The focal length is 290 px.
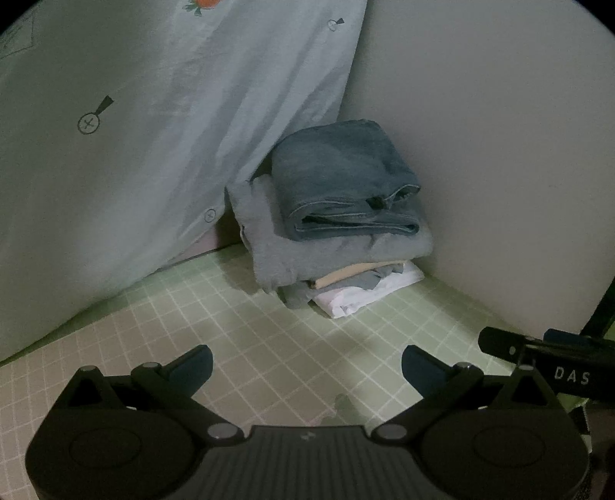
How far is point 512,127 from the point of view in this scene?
1.100 feet

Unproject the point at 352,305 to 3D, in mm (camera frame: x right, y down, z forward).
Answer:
(73, 44, 467)

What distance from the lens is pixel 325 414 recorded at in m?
0.317

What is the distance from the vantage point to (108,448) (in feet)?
0.141

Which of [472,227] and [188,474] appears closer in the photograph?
[188,474]

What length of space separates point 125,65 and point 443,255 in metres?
0.621

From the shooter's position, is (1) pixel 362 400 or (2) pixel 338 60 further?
(2) pixel 338 60

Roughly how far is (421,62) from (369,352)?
0.508 metres

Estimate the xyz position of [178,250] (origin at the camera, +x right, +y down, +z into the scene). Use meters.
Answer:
(-0.222, -0.047, 0.452)

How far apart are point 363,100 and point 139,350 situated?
1.957 feet

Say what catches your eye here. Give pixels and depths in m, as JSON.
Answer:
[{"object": "green checked mat", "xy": [269, 346], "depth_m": 0.397}, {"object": "grey garment", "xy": [338, 250], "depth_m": 0.396}]

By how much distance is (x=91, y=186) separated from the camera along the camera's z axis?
0.267 m

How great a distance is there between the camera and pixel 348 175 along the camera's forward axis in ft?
1.271

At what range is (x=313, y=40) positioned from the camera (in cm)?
35.3

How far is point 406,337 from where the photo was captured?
1.434ft

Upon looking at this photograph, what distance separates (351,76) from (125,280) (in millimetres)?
566

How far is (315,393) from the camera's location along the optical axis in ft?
1.121
